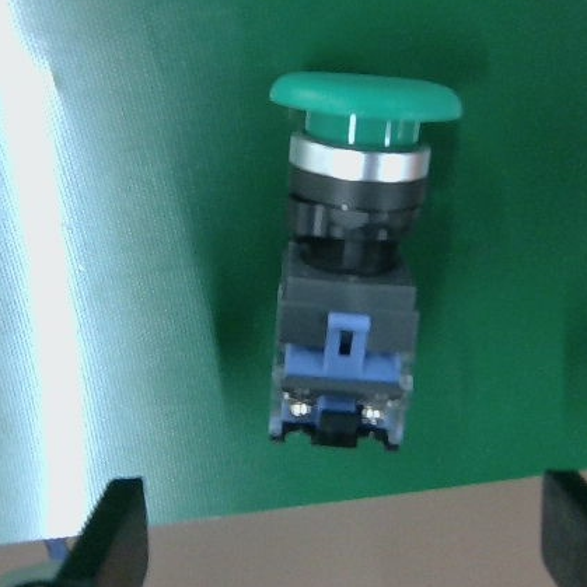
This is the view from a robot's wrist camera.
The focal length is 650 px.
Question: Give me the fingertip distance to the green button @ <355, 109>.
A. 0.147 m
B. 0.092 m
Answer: B.

